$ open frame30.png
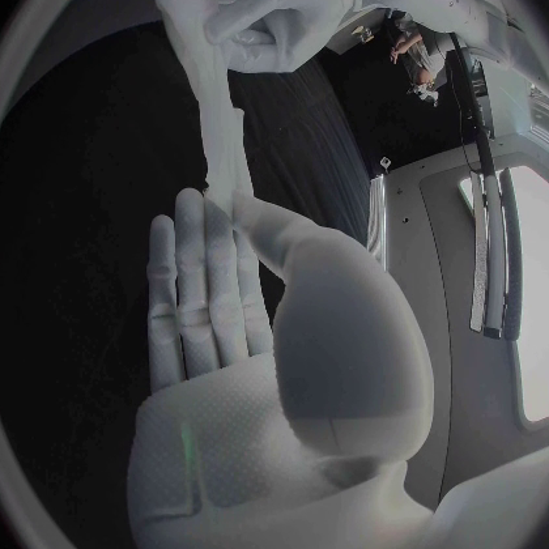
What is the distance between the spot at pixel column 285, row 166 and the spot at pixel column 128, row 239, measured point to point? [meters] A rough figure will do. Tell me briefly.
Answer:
It comes to 0.76 meters.
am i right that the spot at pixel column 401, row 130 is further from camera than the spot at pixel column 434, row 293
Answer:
yes
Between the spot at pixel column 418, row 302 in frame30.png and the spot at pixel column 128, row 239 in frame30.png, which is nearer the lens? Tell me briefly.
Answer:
the spot at pixel column 128, row 239 in frame30.png
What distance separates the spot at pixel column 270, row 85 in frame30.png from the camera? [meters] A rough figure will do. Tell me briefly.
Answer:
Roughly 0.82 meters.
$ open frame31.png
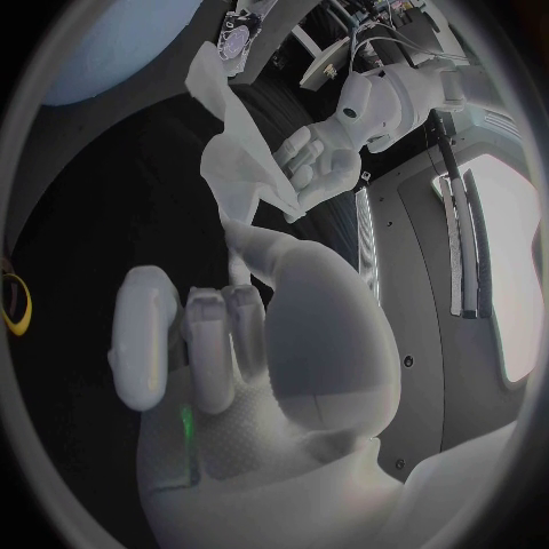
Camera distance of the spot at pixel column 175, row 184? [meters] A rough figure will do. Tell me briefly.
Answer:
Roughly 0.48 meters from the viewpoint.
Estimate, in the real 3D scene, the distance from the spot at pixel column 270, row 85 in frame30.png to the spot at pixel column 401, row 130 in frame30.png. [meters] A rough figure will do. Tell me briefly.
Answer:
About 2.14 meters.
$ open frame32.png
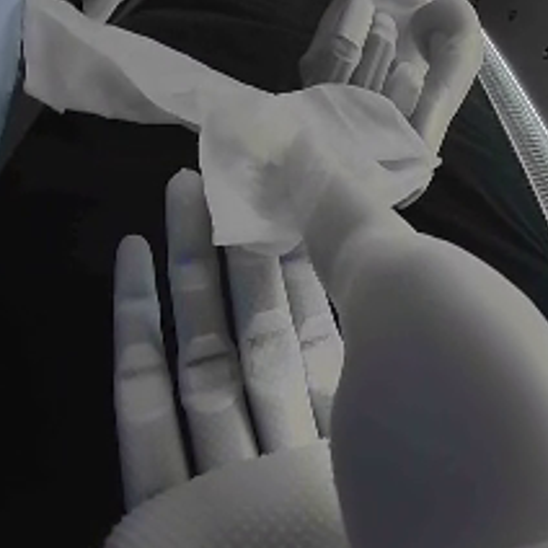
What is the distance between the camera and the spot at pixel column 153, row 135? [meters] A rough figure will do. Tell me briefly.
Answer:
Its depth is about 0.79 meters.
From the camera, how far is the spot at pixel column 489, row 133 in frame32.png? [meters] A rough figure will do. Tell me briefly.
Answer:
Roughly 1.48 meters from the viewpoint.
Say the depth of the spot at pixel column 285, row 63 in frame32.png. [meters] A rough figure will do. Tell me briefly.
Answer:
Roughly 1.13 meters.
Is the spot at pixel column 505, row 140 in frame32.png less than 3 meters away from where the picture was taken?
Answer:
yes
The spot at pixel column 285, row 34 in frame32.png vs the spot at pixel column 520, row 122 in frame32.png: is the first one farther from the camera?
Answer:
no
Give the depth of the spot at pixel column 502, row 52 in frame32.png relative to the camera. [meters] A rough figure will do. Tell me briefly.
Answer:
1.76 meters from the camera.
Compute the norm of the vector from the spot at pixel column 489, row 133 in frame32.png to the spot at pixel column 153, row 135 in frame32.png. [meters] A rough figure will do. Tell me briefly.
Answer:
Somewhere around 1.57 meters.
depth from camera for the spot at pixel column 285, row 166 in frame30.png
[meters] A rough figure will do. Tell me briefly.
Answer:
Approximately 0.85 meters.
